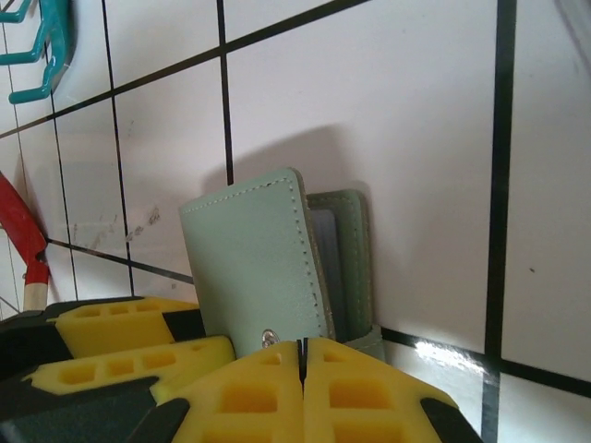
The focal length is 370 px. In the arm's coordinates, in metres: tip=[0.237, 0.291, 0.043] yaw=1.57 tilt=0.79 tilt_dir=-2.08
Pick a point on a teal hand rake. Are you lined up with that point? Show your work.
Teal hand rake: at (56, 29)
Going straight down, the gripper lands at: (362, 326)
Offset right in the picture ≈ -0.209 m
Offset up in the picture ≈ 0.143 m
Picture right, in the arm's axes = (cos(yaw), sin(yaw)) = (cos(1.57), sin(1.57)) = (0.001, 1.000)
Picture up, in the arm's axes = (-sin(yaw), cos(yaw)) = (-1.000, 0.001)
Move = offset right * picture right + offset up * picture up = -0.209 * (0.001, 1.000) + 0.143 * (-1.000, 0.001) = (-0.143, -0.209) m
Target = tip + move = (0.237, 0.291) + (-0.143, -0.209) = (0.094, 0.082) m
Length of the move = sqrt((-0.143)^2 + (-0.209)^2) = 0.253 m
Lined up (within 0.02 m)? 0.253 >= 0.02, so no
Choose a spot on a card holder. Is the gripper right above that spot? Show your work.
Card holder: at (251, 242)
Going straight down, the gripper lands at: (362, 326)
Offset right in the picture ≈ -0.030 m
Offset up in the picture ≈ 0.026 m
Picture right, in the arm's axes = (cos(yaw), sin(yaw)) = (cos(1.57), sin(1.57)) = (0.001, 1.000)
Picture up, in the arm's axes = (-sin(yaw), cos(yaw)) = (-1.000, 0.001)
Move = offset right * picture right + offset up * picture up = -0.030 * (0.001, 1.000) + 0.026 * (-1.000, 0.001) = (-0.026, -0.030) m
Target = tip + move = (0.237, 0.291) + (-0.026, -0.030) = (0.211, 0.261) m
Length of the move = sqrt((-0.026)^2 + (-0.030)^2) = 0.040 m
Lined up (within 0.02 m)? 0.040 >= 0.02, so no
